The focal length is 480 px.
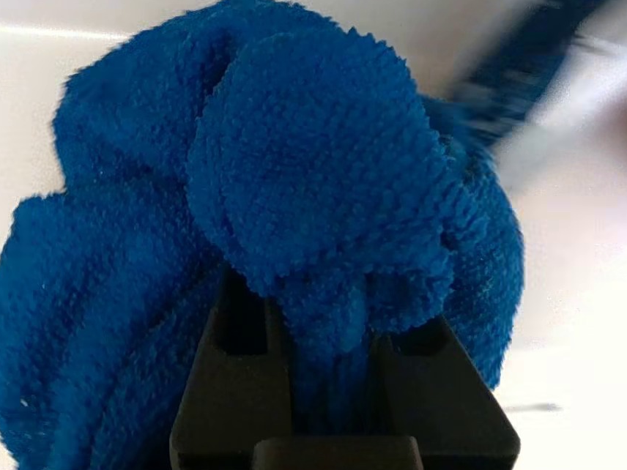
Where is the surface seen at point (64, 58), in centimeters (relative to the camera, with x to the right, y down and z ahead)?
(-9.6, -6.8, 17.3)

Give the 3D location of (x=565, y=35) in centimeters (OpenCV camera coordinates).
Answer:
(6.3, -5.0, 12.5)

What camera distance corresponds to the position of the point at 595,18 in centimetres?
11.8

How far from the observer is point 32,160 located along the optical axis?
0.516 feet

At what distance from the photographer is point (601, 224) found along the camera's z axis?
0.641 ft

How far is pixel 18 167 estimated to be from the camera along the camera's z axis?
0.155m

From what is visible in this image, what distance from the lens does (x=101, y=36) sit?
0.174m

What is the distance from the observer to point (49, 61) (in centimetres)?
17.2

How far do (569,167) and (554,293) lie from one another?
0.058 m

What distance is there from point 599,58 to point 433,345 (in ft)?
0.296

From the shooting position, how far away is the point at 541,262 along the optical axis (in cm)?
18.3

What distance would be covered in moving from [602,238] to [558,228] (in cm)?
1.8

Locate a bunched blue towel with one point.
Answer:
[266, 181]

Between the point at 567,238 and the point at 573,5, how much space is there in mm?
97

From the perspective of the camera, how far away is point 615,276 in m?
0.187
